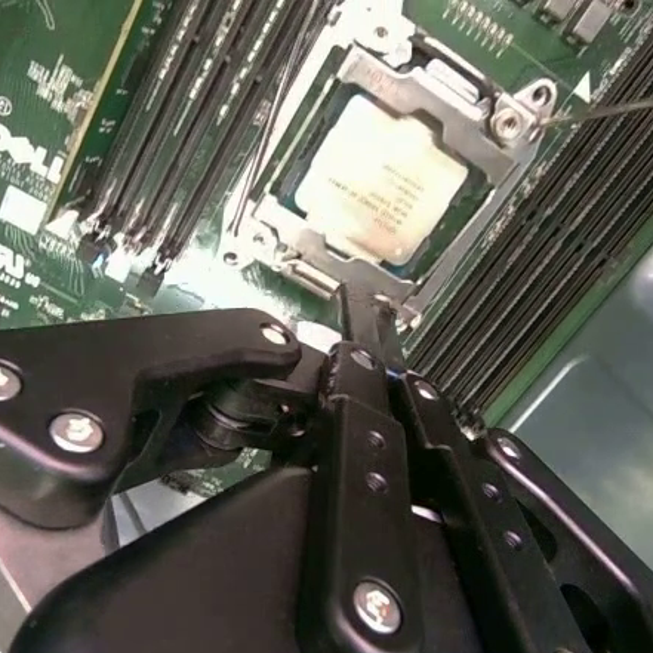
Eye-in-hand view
What sign is the socket's horizontal offset from centre if leftward counts as positive, negative or positive?
Answer:
negative
Turn the image upside down: which of the cpu or the socket would now appear lower?
Answer:
the socket
To move the socket away from the middle of the image, do I slide it right or left?
Answer:
right
